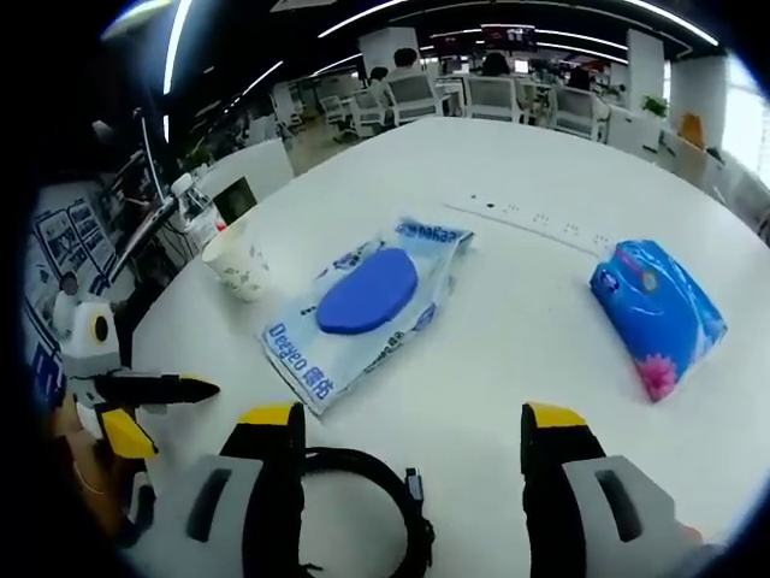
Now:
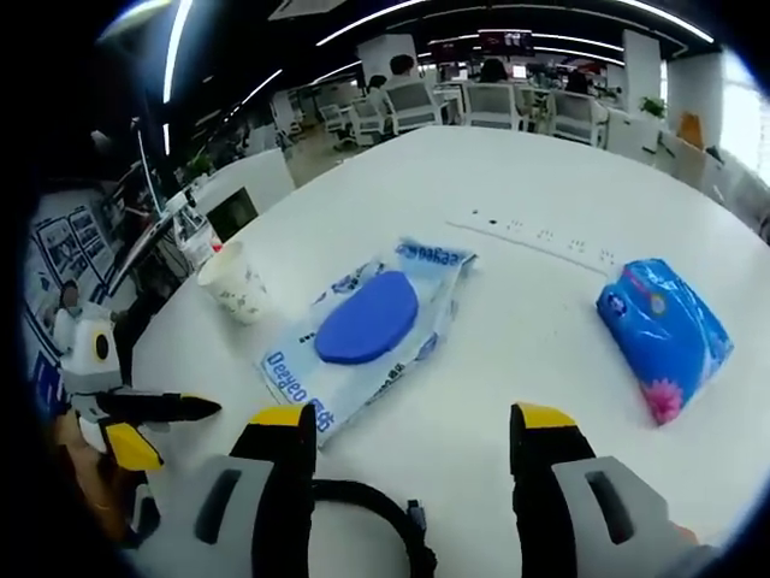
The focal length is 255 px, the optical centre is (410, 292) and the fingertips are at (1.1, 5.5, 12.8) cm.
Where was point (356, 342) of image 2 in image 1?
[356, 314]
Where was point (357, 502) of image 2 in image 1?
[355, 471]
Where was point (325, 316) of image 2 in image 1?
[326, 290]
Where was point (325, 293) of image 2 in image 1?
[327, 269]
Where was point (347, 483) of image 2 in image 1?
[345, 451]
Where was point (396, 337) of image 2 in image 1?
[395, 308]
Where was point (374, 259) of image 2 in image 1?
[375, 237]
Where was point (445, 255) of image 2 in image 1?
[444, 233]
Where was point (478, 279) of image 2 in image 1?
[475, 257]
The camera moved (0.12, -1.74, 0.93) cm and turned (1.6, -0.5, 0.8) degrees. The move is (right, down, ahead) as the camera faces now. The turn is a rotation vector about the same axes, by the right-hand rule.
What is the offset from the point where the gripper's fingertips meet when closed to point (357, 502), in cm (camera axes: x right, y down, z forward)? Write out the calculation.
Same point in image 1: (355, 471)
Lens distortion: too large to triangulate
Depth ≈ 13.3 cm
Right of the camera ≈ -3.8 cm
Down from the camera ≈ 15.1 cm
From the fingertips = (right, down, depth) − fingertips = (-3.8, 15.1, 13.3) − (1.1, 5.5, 12.8) = (-4.9, 9.6, 0.5) cm
Is that point where the fingertips would close? no
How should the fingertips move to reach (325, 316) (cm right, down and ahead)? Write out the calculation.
Same point in image 1: (326, 290)
Lens distortion: small
With the camera's turn undone = (326, 290) rotated by (-1.6, 0.5, -0.8) degrees = (328, 298)
Shift in y = 298 − 316 = -18 px
Pixels from centre = 298 − 292 = 6 px
Depth = (focal length × move down − pixels from centre × move ahead) / shift = (255 × (-1.74) − 6 × 0.93) / (-18) = (-443.7 − 5.58) / (-18) = -449.28 / (-18) = 25.0 cm
Right of the camera ≈ -8.7 cm
Down from the camera ≈ 2.5 cm
From the fingertips = (right, down, depth) − fingertips = (-8.7, 2.5, 25.0) − (1.1, 5.5, 12.8) = (-9.8, -3.0, 12.2) cm
Is that point where the fingertips would close? no
